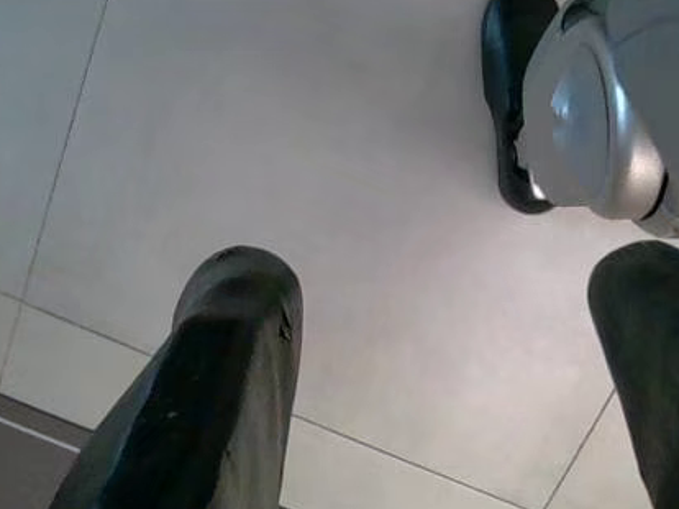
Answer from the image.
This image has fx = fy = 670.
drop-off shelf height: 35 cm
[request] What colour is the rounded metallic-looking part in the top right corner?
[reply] Silver-grey.
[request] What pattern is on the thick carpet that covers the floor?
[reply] The floor isn't carpeted; it is covered in plain, pale tiles with thin dark joints.
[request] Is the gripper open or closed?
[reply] It is open.
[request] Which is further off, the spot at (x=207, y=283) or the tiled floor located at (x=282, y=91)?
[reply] tiled floor located at (x=282, y=91)
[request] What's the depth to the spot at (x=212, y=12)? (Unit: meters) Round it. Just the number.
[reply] 0.60
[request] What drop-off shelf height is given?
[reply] The drop-off shelf height is given as 35 cm.
